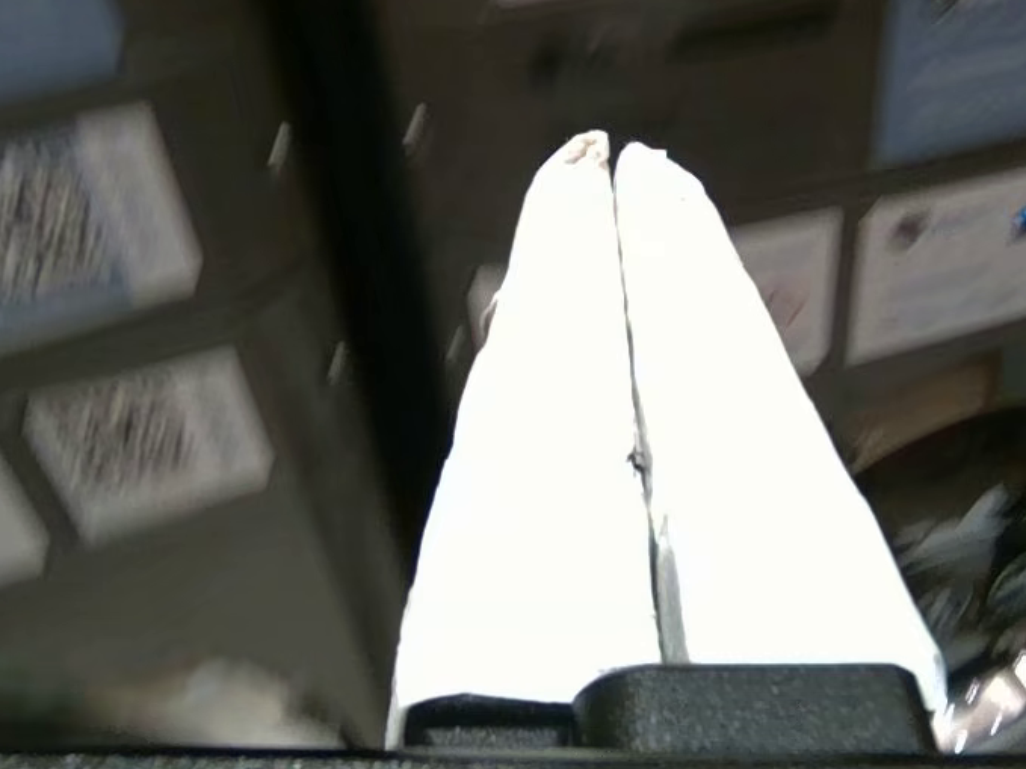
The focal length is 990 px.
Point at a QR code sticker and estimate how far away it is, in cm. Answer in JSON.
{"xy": [147, 438], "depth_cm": 49.6}
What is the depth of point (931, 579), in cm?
76.7
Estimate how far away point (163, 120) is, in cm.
41.1
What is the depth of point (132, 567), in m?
0.54
